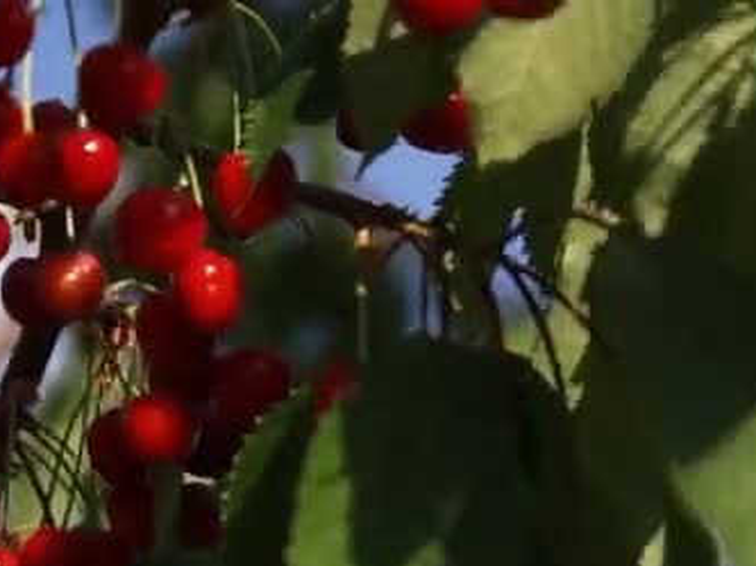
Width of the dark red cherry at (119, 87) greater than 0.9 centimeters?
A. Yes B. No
A
